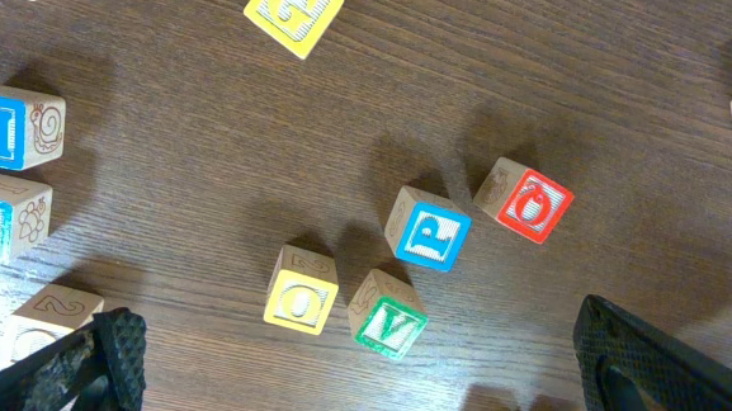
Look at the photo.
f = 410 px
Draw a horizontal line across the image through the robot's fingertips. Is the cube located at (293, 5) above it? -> yes
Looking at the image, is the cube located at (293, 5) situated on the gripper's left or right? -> left
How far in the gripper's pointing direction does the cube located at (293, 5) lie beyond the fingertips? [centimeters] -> 11.2 centimeters
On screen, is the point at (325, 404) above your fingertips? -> no
